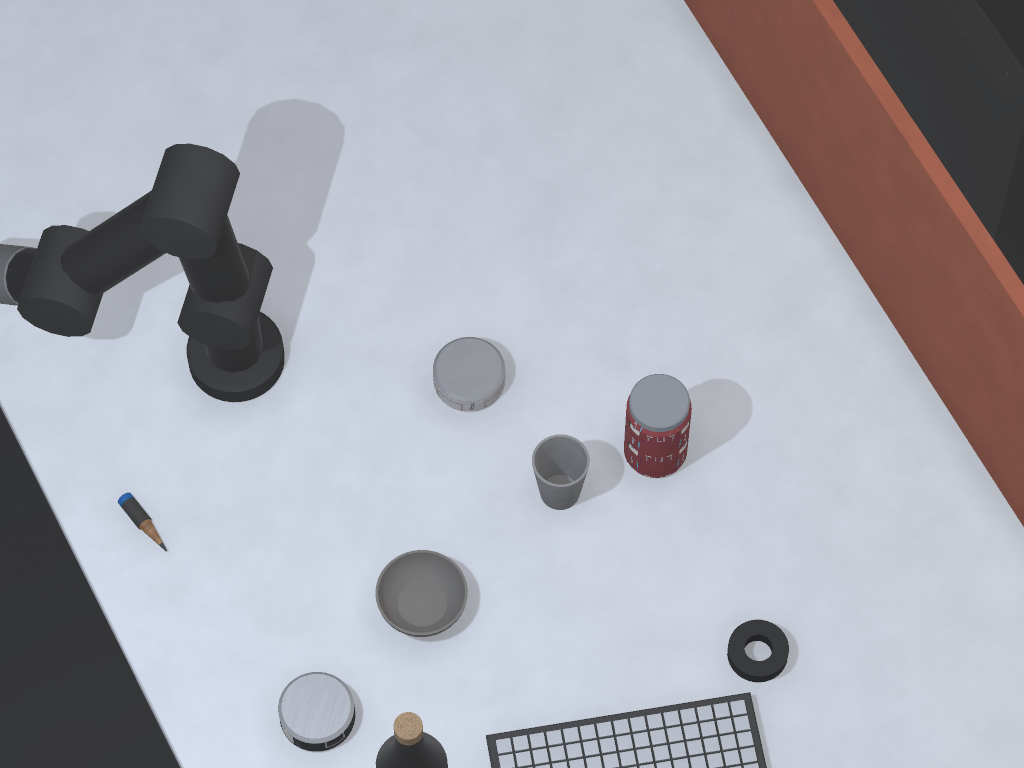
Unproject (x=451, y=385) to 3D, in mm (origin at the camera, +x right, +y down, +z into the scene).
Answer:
(-71, 2, 3763)

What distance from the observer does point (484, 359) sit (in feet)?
12.394

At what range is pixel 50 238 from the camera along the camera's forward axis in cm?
357.8

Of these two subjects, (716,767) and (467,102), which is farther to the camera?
(467,102)

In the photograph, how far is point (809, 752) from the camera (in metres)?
3.596

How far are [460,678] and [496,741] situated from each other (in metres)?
0.093

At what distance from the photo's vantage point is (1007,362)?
3536mm

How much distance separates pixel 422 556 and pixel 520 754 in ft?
0.853

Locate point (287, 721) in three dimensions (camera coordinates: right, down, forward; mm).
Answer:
(-249, 375, 3577)

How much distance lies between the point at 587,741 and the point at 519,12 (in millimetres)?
975

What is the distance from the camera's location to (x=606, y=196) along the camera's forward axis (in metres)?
3.915

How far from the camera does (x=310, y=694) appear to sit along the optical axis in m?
3.591

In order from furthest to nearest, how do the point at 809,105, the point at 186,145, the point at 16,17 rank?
the point at 16,17, the point at 809,105, the point at 186,145

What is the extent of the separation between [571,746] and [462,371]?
1.558ft

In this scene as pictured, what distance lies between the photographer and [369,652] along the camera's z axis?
3.651 meters

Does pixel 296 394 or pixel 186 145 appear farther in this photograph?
pixel 296 394

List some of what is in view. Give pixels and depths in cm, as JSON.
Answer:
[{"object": "cup", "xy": [560, 470], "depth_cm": 373.7}, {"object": "marker", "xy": [139, 517], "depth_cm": 370.7}]

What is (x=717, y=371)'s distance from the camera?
380.9cm
